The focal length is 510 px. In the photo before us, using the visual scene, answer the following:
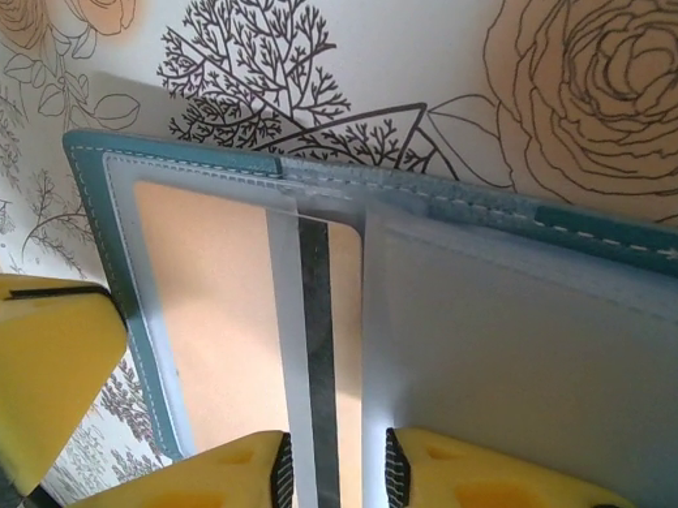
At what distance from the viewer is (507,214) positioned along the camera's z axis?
0.069 metres

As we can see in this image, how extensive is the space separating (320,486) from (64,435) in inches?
2.25

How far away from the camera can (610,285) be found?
6.1 cm

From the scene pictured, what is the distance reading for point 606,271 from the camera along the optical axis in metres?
0.062

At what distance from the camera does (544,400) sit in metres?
0.072

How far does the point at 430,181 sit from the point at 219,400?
0.082 meters

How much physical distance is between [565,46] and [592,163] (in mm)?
15

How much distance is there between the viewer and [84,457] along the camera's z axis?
0.876ft

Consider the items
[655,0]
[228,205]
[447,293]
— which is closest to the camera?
[655,0]

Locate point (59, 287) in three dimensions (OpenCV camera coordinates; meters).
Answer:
(-0.068, 0.008, 0.122)

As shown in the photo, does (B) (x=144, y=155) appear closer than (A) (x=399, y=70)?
No

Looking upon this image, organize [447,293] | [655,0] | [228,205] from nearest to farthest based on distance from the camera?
1. [655,0]
2. [447,293]
3. [228,205]

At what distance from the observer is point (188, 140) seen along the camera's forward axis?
0.110 metres

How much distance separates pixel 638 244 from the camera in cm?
6.2

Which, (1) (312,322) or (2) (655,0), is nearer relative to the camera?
(2) (655,0)

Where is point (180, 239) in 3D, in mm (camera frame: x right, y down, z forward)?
(-34, -3, 108)

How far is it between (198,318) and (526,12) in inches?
3.49

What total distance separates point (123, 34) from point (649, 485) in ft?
0.408

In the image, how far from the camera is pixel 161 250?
113 mm

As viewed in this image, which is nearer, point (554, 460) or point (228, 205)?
point (554, 460)

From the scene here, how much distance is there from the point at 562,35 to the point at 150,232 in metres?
0.089

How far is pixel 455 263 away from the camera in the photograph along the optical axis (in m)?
0.072

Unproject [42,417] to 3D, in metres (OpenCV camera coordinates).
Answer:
(-0.059, 0.032, 0.099)
